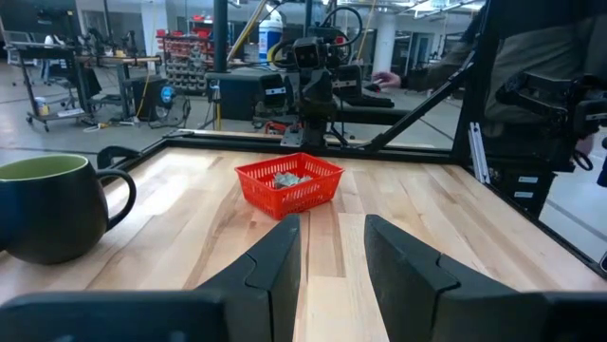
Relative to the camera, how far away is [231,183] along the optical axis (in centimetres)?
52.6

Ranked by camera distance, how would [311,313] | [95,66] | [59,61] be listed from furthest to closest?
[95,66]
[59,61]
[311,313]

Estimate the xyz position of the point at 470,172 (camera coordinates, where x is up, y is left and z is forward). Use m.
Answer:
(0.003, -0.354, 0.656)

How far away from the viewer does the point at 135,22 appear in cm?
361.8

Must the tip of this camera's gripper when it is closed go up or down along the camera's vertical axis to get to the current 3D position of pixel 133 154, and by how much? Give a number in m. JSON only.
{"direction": "up", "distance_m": 0.057}

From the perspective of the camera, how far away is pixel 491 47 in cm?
61.8

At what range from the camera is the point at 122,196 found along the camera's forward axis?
1.487 ft

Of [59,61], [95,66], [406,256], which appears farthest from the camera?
[95,66]

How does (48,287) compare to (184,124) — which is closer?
(48,287)

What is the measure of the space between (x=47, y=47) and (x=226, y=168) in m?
3.651

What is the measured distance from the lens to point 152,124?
3.320 meters

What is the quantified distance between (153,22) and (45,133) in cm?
172.7

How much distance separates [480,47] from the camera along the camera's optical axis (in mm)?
624

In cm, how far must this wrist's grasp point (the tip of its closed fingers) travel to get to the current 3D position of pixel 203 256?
28.8

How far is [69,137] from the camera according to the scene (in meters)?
2.855

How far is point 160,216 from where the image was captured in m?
0.428

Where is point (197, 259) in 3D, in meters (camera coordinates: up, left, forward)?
(-0.098, 0.123, 0.349)

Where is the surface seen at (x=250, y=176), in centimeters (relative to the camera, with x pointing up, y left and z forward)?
(-0.3, 8.0, 44.5)

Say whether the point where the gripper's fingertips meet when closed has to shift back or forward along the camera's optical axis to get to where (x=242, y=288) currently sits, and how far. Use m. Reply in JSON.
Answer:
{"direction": "back", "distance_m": 0.051}

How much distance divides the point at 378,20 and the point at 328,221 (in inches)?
139.27

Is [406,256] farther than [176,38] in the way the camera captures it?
No

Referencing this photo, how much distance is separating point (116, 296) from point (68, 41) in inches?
163.86

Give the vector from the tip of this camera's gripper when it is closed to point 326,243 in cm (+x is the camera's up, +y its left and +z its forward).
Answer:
(-7.0, -1.6, 28.5)

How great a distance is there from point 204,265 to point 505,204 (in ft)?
1.590

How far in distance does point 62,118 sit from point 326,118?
3.643 m

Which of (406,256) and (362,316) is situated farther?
(362,316)

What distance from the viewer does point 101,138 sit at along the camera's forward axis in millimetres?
2882
